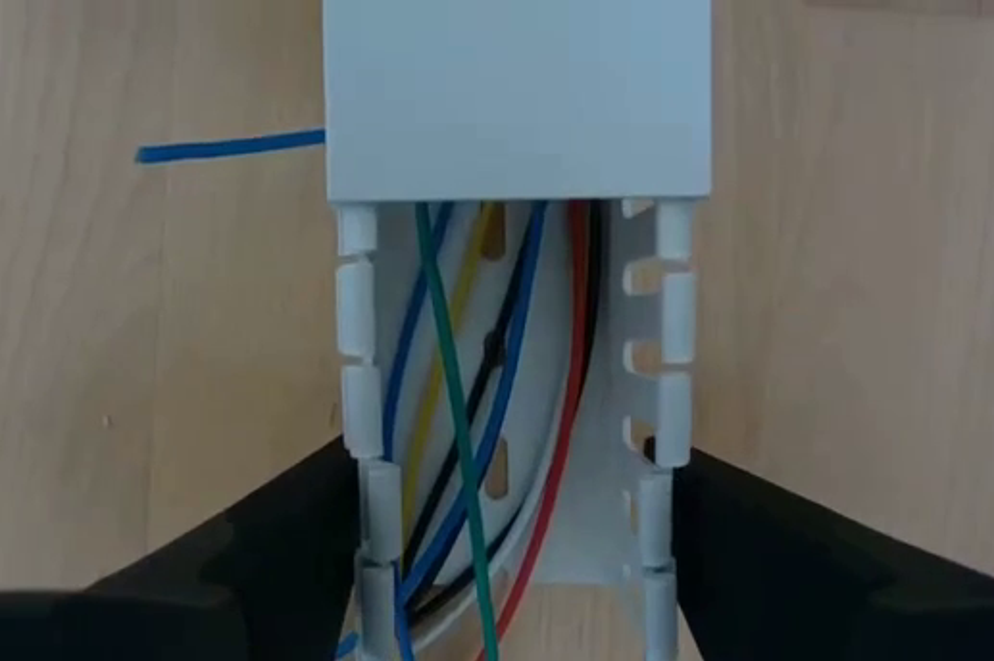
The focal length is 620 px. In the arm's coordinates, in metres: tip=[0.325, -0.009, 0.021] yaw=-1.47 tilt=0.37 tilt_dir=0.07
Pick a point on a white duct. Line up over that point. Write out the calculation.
White duct: at (520, 100)
Going straight down, the gripper lands at: (501, 449)
Offset right in the image ~ -0.001 m
Offset up in the image ~ 0.050 m
Image right, in the arm's axes = (cos(yaw), sin(yaw)) = (cos(-1.47), sin(-1.47)) = (0.101, -0.995)
Image up, in the arm's axes = (-sin(yaw), cos(yaw)) = (0.995, 0.101)
Move = offset right * image right + offset up * image up = -0.001 * (0.101, -0.995) + 0.050 * (0.995, 0.101) = (0.050, 0.006) m
New position = tip + move = (0.325, -0.009) + (0.050, 0.006) = (0.375, -0.003) m
Distance to move = sqrt(0.050**2 + 0.006**2) = 0.050 m
Already lined up (within 0.02 m)? 0.050 >= 0.02, so no
